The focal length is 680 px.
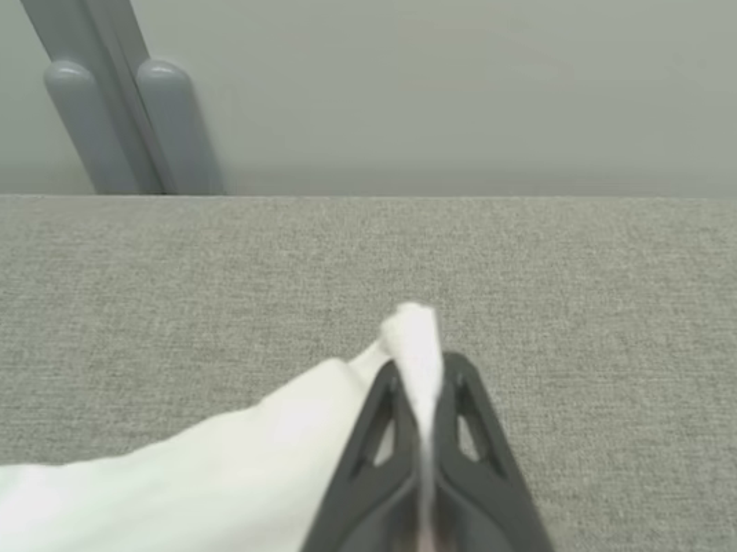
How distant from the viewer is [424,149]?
1.854ft

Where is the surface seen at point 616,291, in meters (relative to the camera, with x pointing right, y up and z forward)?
(0.090, -0.006, 0.245)

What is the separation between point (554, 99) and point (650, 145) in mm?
98

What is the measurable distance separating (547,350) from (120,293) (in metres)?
0.148

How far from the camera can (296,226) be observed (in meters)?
0.269

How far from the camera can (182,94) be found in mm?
534

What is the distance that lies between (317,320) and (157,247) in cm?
7.2

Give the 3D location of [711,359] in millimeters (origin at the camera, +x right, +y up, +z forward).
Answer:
(115, -28, 222)

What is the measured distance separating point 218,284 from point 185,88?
1.085 feet

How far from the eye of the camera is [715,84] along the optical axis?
0.507m

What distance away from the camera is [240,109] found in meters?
0.543

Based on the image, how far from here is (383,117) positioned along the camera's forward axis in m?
0.543

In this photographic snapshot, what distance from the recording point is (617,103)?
524 millimetres

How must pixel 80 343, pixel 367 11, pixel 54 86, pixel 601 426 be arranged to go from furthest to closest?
1. pixel 54 86
2. pixel 367 11
3. pixel 80 343
4. pixel 601 426

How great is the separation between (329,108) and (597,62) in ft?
0.661

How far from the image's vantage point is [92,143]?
562mm

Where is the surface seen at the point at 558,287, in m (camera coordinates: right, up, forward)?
(0.069, -0.004, 0.245)

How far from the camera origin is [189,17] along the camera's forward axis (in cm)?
48.5

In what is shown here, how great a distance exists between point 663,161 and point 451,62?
0.673 ft

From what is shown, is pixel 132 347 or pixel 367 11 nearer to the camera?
pixel 132 347

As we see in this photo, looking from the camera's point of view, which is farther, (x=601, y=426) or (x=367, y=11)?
(x=367, y=11)

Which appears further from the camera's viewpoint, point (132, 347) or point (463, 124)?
point (463, 124)

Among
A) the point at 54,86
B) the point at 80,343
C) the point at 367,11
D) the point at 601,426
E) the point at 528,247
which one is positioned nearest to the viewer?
the point at 601,426
